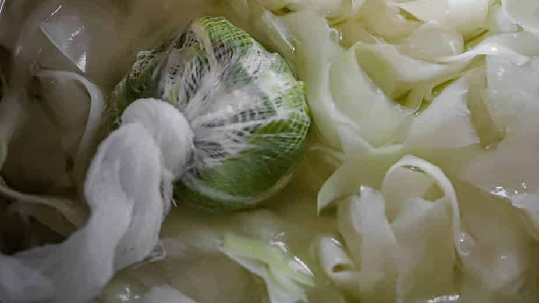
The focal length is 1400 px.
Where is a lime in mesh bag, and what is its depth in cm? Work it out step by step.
Pixel: (224, 111)
Edges: (176, 36), (275, 191)
Span in the image = √((275 − 176)² + (191 − 36)²) = 184 px
Actual span ≈ 5.8 cm
Distance = focal length × actual span ÷ span in the image = 1400 × 5.8 ÷ 184 = 44.1 cm
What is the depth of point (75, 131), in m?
0.458
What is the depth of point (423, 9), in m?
0.480
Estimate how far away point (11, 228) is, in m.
0.449
